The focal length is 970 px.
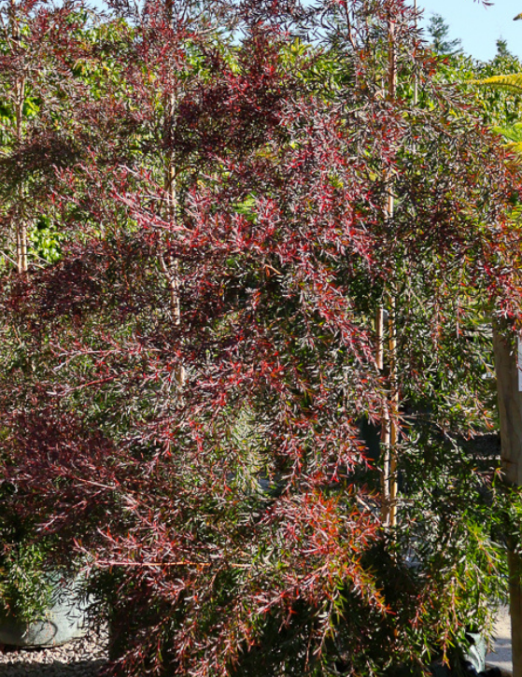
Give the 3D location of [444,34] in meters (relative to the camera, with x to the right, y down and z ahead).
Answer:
(8.60, -14.17, 44.03)

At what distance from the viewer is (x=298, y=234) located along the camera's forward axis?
2261mm

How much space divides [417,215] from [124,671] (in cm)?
164

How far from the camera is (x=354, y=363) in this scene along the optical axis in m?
2.42

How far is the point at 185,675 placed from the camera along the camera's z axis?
2.74 meters

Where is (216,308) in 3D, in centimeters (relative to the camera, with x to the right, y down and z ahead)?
(-11, -7, 238)

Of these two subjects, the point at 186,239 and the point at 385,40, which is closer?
the point at 186,239

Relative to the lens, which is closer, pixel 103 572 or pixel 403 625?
pixel 403 625

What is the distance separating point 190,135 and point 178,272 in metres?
0.77

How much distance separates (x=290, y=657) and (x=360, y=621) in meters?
0.20

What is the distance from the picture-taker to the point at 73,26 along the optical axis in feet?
12.6

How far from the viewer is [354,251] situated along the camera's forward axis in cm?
246

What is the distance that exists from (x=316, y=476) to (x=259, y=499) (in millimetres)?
451

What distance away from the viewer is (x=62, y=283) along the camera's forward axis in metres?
3.10

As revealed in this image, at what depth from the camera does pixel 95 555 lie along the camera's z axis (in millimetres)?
2651

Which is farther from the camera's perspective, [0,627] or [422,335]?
[0,627]

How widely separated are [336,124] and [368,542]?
1.06 metres

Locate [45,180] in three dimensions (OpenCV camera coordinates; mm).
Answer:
(-830, -608, 3724)

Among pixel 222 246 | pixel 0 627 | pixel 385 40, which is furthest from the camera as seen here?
pixel 0 627

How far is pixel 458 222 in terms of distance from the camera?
7.70 ft

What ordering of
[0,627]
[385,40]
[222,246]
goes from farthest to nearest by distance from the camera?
[0,627]
[385,40]
[222,246]

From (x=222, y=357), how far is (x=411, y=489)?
0.81 metres

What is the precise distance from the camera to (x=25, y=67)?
3.73 metres
